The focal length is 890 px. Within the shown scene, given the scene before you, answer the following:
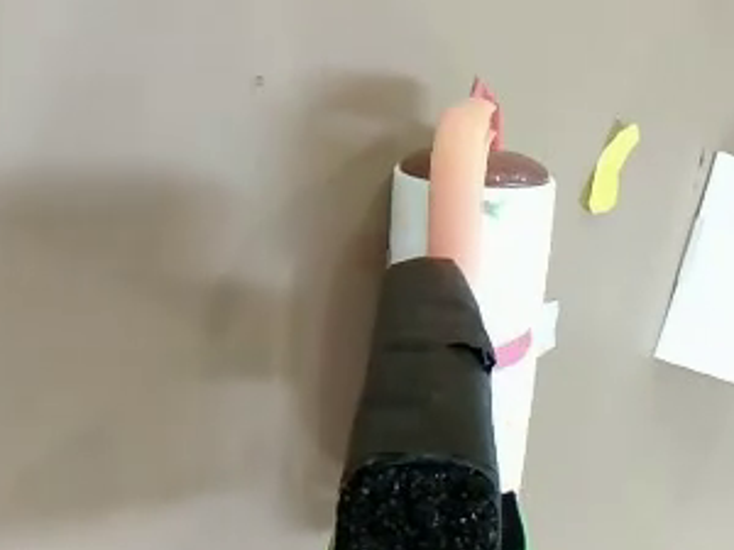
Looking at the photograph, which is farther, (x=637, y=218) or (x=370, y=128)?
(x=637, y=218)

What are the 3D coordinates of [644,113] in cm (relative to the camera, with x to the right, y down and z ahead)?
(11.1, -6.5, 34.1)

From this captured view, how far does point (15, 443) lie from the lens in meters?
0.188

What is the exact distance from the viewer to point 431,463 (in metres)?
0.102

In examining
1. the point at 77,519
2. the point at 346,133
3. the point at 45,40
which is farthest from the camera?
the point at 346,133

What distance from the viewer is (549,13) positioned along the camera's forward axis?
11.07 inches

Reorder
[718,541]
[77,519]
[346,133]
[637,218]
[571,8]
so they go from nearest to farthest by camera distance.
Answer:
[77,519], [346,133], [571,8], [637,218], [718,541]

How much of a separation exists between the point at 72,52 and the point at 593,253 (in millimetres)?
224

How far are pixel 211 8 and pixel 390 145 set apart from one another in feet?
0.231

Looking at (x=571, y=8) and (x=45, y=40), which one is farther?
(x=571, y=8)

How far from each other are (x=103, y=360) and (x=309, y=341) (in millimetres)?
64

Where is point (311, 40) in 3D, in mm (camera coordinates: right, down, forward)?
(-14, -59, 218)

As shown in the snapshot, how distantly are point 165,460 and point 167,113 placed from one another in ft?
0.287

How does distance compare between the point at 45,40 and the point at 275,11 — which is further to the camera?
the point at 275,11

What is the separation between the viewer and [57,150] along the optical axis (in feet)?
0.585

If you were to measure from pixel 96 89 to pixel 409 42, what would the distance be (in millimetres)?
95

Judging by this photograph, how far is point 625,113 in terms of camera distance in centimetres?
33.0

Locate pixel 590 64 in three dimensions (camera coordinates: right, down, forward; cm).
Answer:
(8.0, -7.5, 30.6)

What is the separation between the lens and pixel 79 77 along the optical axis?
0.583ft

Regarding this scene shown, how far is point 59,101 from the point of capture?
0.176 meters

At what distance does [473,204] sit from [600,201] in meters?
0.155

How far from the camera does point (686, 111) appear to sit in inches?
14.37

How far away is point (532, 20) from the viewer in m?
0.276
